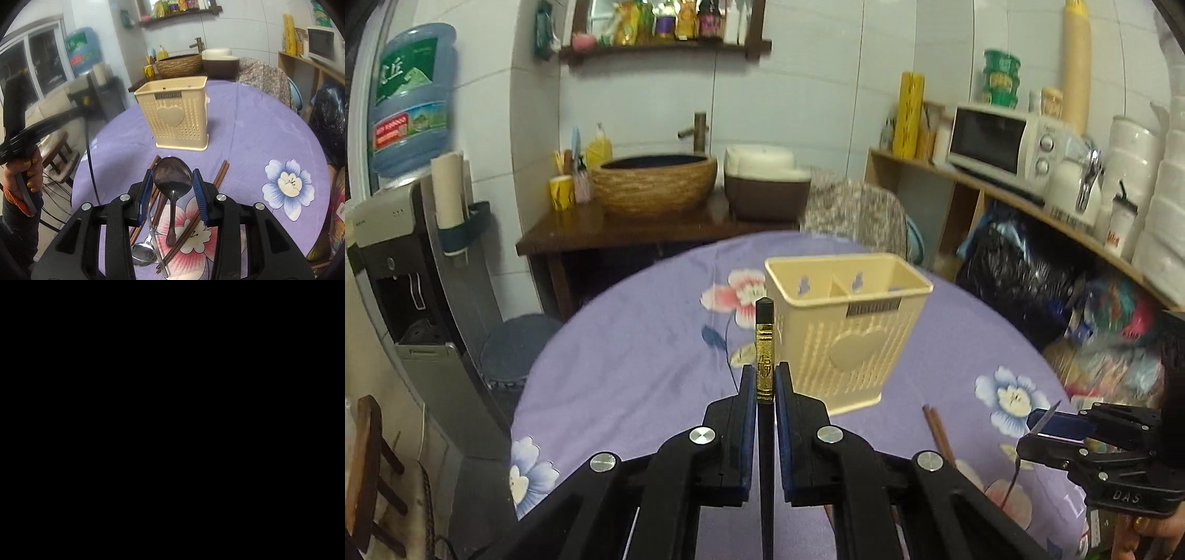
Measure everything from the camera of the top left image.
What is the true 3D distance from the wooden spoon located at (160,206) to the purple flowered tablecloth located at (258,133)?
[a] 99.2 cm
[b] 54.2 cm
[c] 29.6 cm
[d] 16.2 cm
c
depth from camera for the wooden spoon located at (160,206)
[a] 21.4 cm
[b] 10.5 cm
a
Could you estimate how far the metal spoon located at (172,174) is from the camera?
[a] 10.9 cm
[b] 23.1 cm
a
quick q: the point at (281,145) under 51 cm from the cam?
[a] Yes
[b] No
a
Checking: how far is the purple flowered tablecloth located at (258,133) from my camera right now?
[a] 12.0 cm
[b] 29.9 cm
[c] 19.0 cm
b
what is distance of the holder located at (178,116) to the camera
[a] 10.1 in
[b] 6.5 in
a
